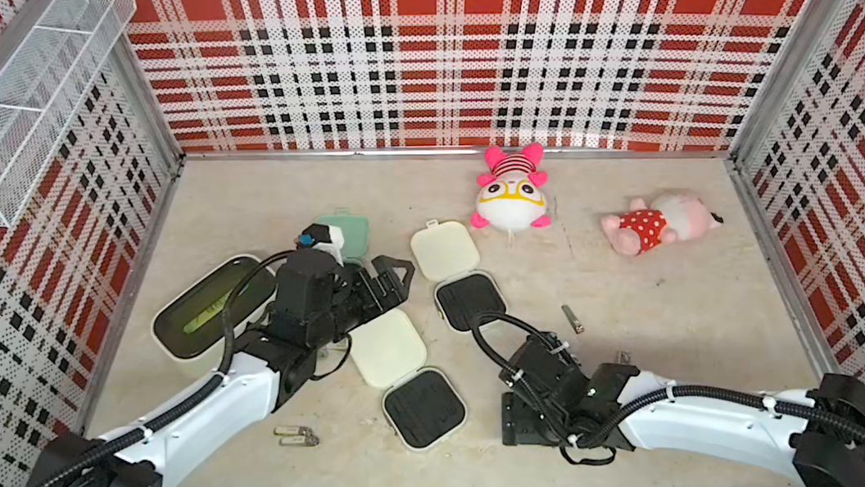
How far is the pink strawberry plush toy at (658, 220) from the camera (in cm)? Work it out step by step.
Edge pixels: (610, 236), (707, 204)
Real span: about 18.8 cm
Span in pixels = sqrt((707 - 610)^2 + (236 - 204)^2) = 102 px
Focal length: about 600 px
Distance from the camera = focal length * real span / span in pixels = 600 * 18.8 / 102 = 110.6 cm
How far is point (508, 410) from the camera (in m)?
0.802
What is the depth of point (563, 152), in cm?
129.5
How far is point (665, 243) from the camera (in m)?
1.030
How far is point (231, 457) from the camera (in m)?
0.853
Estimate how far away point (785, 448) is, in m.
0.465
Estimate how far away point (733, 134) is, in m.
1.238
